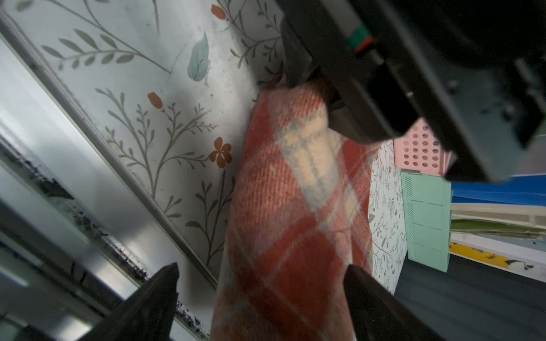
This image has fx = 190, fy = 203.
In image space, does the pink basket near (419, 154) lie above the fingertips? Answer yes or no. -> Yes.
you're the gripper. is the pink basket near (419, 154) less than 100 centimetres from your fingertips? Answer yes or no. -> Yes.
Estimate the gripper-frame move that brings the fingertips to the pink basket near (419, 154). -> Right 31.5 centimetres; down 6.5 centimetres; forward 30.5 centimetres.
